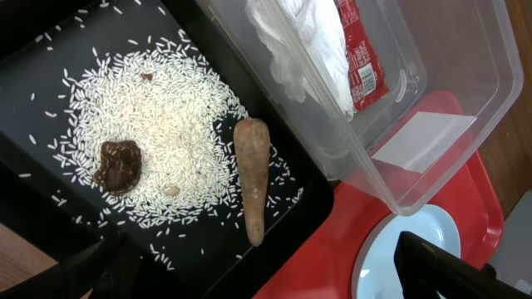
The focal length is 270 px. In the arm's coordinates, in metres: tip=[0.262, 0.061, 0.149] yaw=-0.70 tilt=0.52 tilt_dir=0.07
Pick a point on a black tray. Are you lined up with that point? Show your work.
Black tray: at (50, 50)
Going straight down, the gripper lands at: (197, 169)
Offset right in the image ≈ -0.103 m
Offset up in the image ≈ 0.093 m
Image right, in the arm's axes = (cos(yaw), sin(yaw)) = (cos(-0.70), sin(-0.70)) = (0.765, -0.644)
Image up, in the arm's axes = (-sin(yaw), cos(yaw)) = (0.644, 0.765)
Move = offset right × image right + offset up × image up = -0.103 × (0.765, -0.644) + 0.093 × (0.644, 0.765) = (-0.019, 0.137) m
New position = tip + move = (0.262, 0.061) + (-0.019, 0.137) = (0.243, 0.198) m
Length of the move = √((-0.019)² + 0.137²) = 0.138 m
Lined up (within 0.02 m)? 0.138 ≥ 0.02, so no
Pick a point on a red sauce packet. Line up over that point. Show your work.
Red sauce packet: at (362, 58)
Going straight down, the gripper lands at: (197, 169)
Offset right in the image ≈ 0.163 m
Offset up in the image ≈ 0.110 m
Image right, in the arm's axes = (cos(yaw), sin(yaw)) = (cos(-0.70), sin(-0.70)) = (0.765, -0.644)
Image up, in the arm's axes = (-sin(yaw), cos(yaw)) = (0.644, 0.765)
Move = offset right × image right + offset up × image up = 0.163 × (0.765, -0.644) + 0.110 × (0.644, 0.765) = (0.196, -0.021) m
New position = tip + move = (0.262, 0.061) + (0.196, -0.021) = (0.458, 0.040) m
Length of the move = √(0.196² + (-0.021)²) = 0.197 m
Already lined up (within 0.02 m)? 0.197 ≥ 0.02, so no
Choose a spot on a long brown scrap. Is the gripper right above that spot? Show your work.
Long brown scrap: at (251, 178)
Going straight down, the gripper lands at: (197, 169)
Offset right in the image ≈ 0.043 m
Offset up in the image ≈ -0.006 m
Image right, in the arm's axes = (cos(yaw), sin(yaw)) = (cos(-0.70), sin(-0.70)) = (0.765, -0.644)
Image up, in the arm's axes = (-sin(yaw), cos(yaw)) = (0.644, 0.765)
Move = offset right × image right + offset up × image up = 0.043 × (0.765, -0.644) + (-0.006) × (0.644, 0.765) = (0.029, -0.032) m
New position = tip + move = (0.262, 0.061) + (0.029, -0.032) = (0.291, 0.029) m
Length of the move = √(0.029² + (-0.032)²) = 0.043 m
Lined up (within 0.02 m)? 0.043 ≥ 0.02, so no
